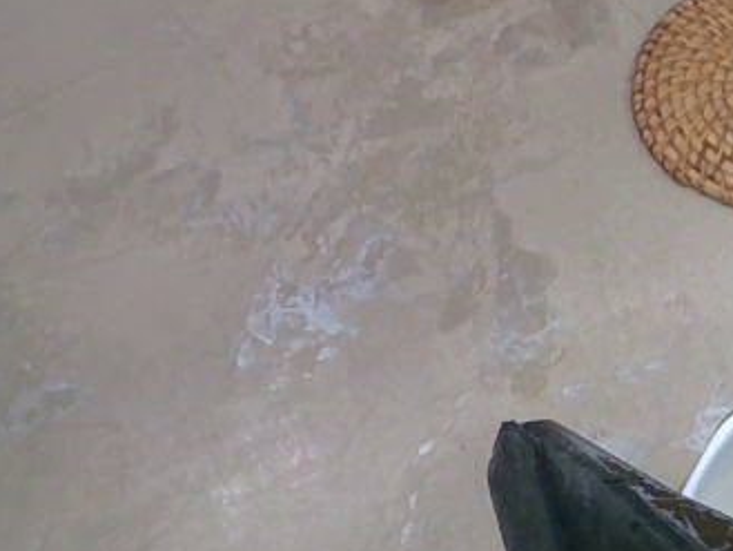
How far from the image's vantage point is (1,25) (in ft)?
1.528

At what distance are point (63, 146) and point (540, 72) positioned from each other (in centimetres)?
21.3

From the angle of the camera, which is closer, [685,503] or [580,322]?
[685,503]

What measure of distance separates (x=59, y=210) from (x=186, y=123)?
0.224 ft

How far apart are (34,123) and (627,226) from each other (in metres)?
0.266

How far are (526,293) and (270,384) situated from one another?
0.103m

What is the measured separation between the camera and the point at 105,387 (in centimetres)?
37.7

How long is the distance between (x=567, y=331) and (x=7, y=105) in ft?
0.913

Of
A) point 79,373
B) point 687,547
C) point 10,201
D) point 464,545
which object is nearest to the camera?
point 687,547

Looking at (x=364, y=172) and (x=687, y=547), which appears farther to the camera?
(x=364, y=172)

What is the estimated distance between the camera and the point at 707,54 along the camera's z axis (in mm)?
390

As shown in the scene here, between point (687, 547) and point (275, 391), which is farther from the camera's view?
point (275, 391)

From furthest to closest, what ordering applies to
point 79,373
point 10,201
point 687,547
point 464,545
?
point 10,201 → point 79,373 → point 464,545 → point 687,547

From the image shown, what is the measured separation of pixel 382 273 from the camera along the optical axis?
37.8 centimetres

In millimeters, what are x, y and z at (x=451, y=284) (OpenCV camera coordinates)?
(31, 4, 372)

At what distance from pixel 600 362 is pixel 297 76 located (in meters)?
0.179

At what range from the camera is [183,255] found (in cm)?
39.5

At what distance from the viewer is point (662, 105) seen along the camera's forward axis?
38.3cm

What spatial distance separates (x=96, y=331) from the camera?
388 mm

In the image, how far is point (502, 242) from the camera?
376 millimetres

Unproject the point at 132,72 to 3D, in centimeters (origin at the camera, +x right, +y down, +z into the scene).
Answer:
(-11.0, -9.4, 43.9)

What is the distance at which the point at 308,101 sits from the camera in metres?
0.417

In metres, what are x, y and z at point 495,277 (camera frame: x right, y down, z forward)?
(0.048, 0.001, 0.370)
